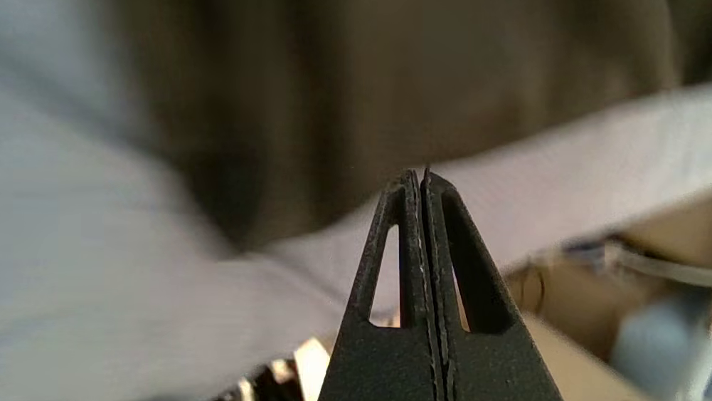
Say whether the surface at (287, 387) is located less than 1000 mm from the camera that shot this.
Yes.
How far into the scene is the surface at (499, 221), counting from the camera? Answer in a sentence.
Seen from the camera, the surface at (499, 221) lies at a depth of 371 mm.
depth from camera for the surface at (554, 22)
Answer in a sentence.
The z-distance from the camera to the surface at (554, 22) is 296 mm.
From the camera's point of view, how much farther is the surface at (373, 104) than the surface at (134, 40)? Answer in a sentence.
Relative to the surface at (134, 40), the surface at (373, 104) is further back by 65 mm.
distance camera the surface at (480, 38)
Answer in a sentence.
The surface at (480, 38) appears at a camera distance of 278 mm.
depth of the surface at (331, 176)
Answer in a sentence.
From the look of it, the surface at (331, 176) is 274 mm from the camera.
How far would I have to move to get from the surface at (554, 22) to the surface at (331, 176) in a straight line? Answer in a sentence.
Taking depth into account, the surface at (554, 22) and the surface at (331, 176) are 178 mm apart.
